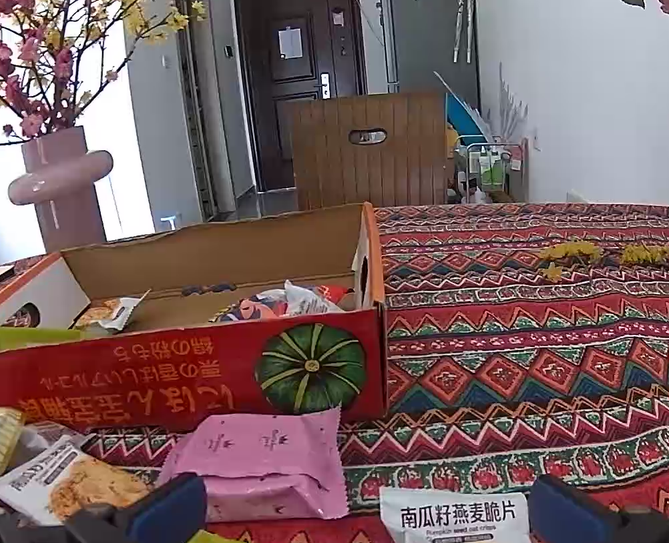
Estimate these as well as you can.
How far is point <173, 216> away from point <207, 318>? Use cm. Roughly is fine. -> approximately 289 cm
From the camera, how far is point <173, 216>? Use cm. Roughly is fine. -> approximately 312 cm
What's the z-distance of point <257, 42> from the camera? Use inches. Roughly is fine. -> approximately 172 in
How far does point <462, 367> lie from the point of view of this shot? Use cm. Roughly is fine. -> approximately 30 cm
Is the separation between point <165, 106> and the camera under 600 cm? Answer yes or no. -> yes
